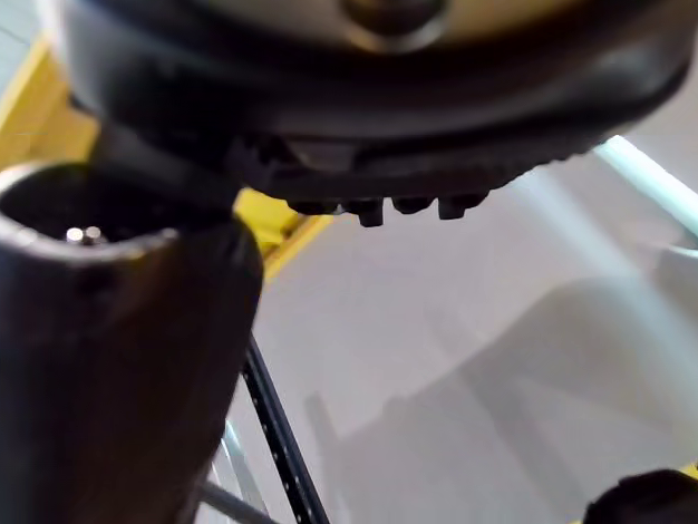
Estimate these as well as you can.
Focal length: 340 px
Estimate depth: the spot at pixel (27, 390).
39 millimeters.
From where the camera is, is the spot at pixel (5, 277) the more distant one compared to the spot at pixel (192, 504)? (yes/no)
No.
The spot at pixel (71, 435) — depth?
42 millimeters.
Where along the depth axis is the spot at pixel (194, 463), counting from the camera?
62 millimeters.
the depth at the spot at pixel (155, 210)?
51 millimeters.
